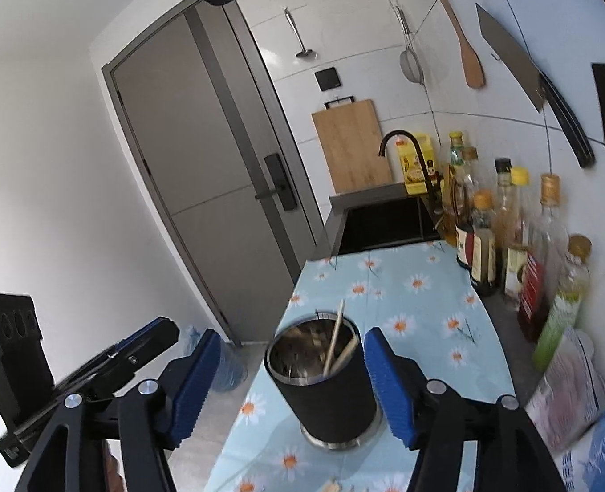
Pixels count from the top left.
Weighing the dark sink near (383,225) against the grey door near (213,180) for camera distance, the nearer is the dark sink.
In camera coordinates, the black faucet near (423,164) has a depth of 35.7 inches.
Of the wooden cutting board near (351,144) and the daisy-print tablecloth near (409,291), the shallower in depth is the daisy-print tablecloth.
